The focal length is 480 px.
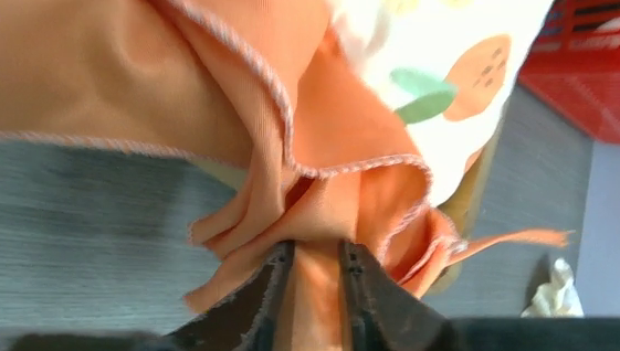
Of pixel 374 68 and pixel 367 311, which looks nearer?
pixel 367 311

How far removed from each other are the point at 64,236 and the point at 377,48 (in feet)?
0.466

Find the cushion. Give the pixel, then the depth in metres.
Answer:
[440,35], 0.149 metres

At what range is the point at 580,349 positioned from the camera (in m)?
0.032

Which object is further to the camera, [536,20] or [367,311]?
[536,20]

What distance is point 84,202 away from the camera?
198mm

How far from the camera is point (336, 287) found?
137 mm

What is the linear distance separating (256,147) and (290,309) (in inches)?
1.58

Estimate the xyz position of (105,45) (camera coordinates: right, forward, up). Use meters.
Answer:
(-0.043, 0.102, 0.027)

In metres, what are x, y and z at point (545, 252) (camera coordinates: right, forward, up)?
(0.312, 0.613, -0.102)

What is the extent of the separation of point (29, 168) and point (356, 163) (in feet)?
0.432

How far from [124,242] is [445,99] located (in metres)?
0.147

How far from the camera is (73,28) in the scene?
9.8 cm

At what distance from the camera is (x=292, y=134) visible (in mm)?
118

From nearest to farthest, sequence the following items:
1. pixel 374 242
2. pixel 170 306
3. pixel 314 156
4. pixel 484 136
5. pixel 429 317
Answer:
pixel 429 317 → pixel 314 156 → pixel 374 242 → pixel 484 136 → pixel 170 306

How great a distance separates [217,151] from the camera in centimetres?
12.9

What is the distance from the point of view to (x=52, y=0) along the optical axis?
9.3 centimetres

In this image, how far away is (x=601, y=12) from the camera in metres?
0.398
